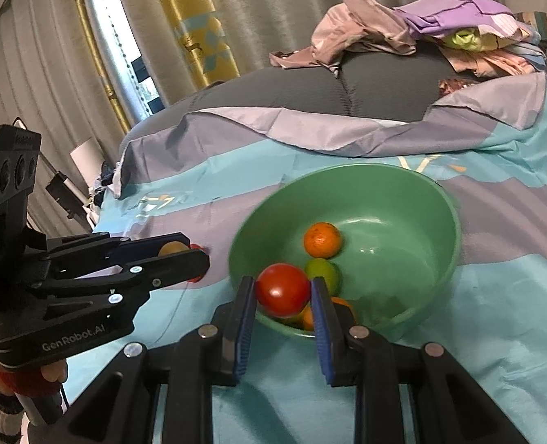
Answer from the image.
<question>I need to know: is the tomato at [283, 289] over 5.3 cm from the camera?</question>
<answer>yes</answer>
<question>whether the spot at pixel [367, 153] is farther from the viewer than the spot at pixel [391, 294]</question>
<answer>yes</answer>
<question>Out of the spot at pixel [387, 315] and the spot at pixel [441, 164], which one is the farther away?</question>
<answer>the spot at pixel [441, 164]</answer>
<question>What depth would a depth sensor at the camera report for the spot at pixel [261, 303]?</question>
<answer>11.7 cm</answer>
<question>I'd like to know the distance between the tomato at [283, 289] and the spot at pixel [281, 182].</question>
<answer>28.2 cm</answer>
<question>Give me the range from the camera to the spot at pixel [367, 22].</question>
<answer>38.6 cm</answer>
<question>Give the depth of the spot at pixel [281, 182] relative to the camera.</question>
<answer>37.9 cm</answer>
